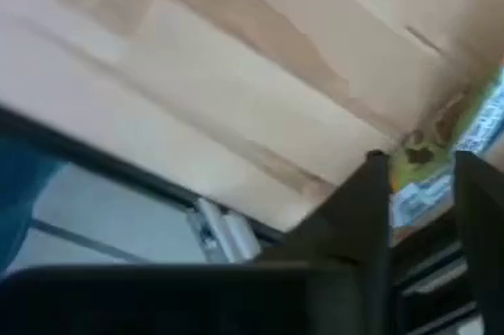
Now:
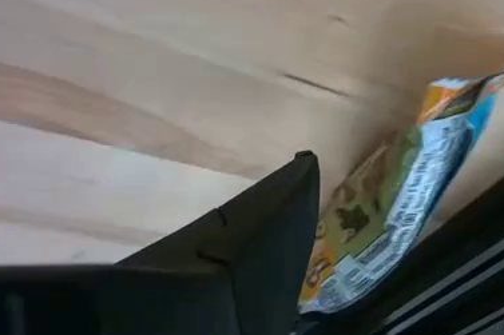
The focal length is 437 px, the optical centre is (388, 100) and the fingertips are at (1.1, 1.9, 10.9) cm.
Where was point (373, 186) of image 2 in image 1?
[448, 121]
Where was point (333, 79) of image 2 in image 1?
[437, 37]
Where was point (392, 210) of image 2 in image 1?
[461, 139]
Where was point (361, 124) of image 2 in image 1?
[444, 78]
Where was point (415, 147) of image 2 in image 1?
[494, 82]
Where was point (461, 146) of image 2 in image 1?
out of view
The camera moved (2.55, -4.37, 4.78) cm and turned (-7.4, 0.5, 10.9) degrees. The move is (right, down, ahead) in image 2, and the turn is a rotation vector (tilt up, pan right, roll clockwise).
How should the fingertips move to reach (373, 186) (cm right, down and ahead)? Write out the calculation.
Match in image 1: (448, 121)
Lens distortion: small
Without the rotation = (448, 121) rotated by (7.4, -0.5, -10.9) degrees = (442, 53)
Parallax in y = 53 - 186 = -133 px
Pixels from centre = 53 - 100 = -47 px
Depth = (focal length × move down - pixels from centre × move ahead) / parallax = (437 × (-4.37) - (-47) × 4.78) / (-133) = (-1909.69 - (-224.66)) / (-133) = -1685.03 / (-133) = 12.7 cm
Right of the camera = (x - centre x) × depth / focal length = (373 - 388) × 12.7 / 437 = -0.4 cm
Down from the camera = (y - centre y) × depth / focal length = (186 - 100) × 12.7 / 437 = 2.5 cm
Offset = (right, down, depth) - fingertips = (-0.4, 2.5, 12.7) - (1.1, 1.9, 10.9) = (-1.5, 0.6, 1.8) cm
If I closed now, would that point be between the fingertips? maybe
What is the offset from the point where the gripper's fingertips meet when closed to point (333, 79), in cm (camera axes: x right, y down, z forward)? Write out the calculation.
Match in image 1: (437, 37)
Lens distortion: small
Without the rotation = (437, 37) rotated by (7.4, -0.5, -10.9) degrees = (416, -30)
Parallax in y = -30 - 79 = -109 px
Pixels from centre = -30 - 100 = -130 px
Depth = (focal length × move down - pixels from centre × move ahead) / parallax = (437 × (-4.37) - (-130) × 4.78) / (-109) = (-1909.69 - (-621.4)) / (-109) = -1288.29 / (-109) = 11.8 cm
Right of the camera = (x - centre x) × depth / focal length = (333 - 388) × 11.8 / 437 = -1.5 cm
Down from the camera = (y - centre y) × depth / focal length = (79 - 100) × 11.8 / 437 = -0.6 cm
Offset = (right, down, depth) - fingertips = (-1.5, -0.6, 11.8) - (1.1, 1.9, 10.9) = (-2.6, -2.5, 0.9) cm
If I closed now, would that point be between the fingertips? no
